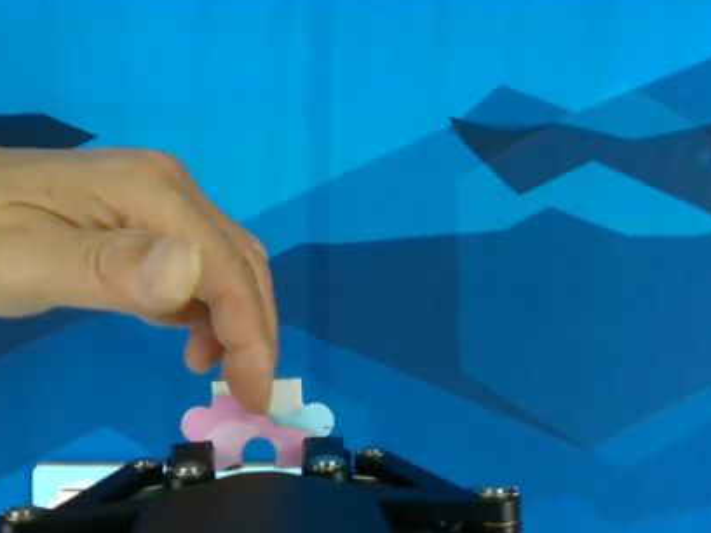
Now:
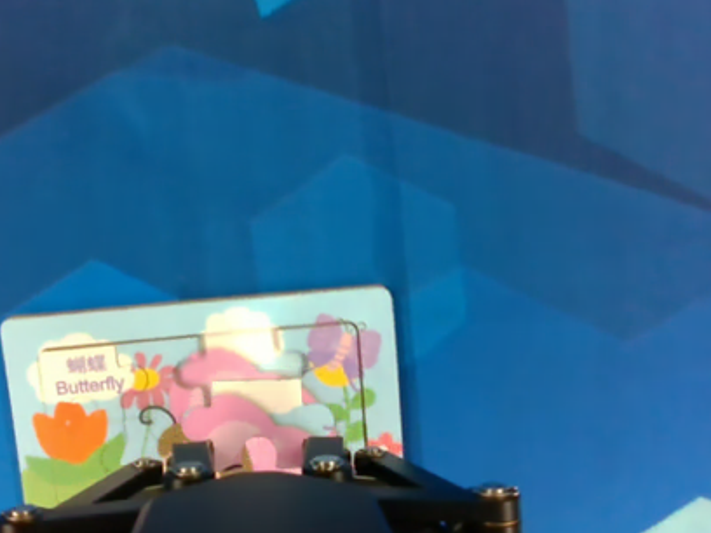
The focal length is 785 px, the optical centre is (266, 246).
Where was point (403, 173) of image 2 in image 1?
[336, 386]
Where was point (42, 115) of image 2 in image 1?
[86, 322]
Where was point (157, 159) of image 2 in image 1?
[163, 359]
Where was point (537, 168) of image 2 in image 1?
[432, 392]
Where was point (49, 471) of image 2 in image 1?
out of view
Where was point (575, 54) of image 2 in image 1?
[462, 317]
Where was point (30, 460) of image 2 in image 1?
out of view
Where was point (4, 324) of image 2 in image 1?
[36, 468]
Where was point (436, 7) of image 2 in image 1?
[367, 276]
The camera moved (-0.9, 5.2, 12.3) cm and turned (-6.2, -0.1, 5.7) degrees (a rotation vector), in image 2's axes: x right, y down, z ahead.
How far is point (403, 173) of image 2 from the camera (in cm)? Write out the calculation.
Match in image 1: (336, 386)
Lens distortion: small
Without the rotation = (336, 386) rotated by (6.2, 0.1, -5.7) degrees = (346, 292)
Parallax in y = 292 - 173 = 119 px
Pixels from centre = 292 - 246 = 46 px
Depth = (focal length * move down - pixels from centre * move ahead) / parallax = (785 * 5.2 - 46 * 12.3) / 119 = (4082 - 565.8) / 119 = 3516.2 / 119 = 29.5 cm
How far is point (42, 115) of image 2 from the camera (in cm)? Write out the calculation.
Match in image 1: (86, 322)
Lens distortion: small
Without the rotation = (86, 322) rotated by (6.2, 0.1, -5.7) degrees = (93, 254)
Parallax in y = 254 - 115 = 139 px
Pixels from centre = 254 - 246 = 8 px
Depth = (focal length * move down - pixels from centre * move ahead) / parallax = (785 * 5.2 - 8 * 12.3) / 139 = (4082 - 98.4) / 139 = 3983.6 / 139 = 28.7 cm
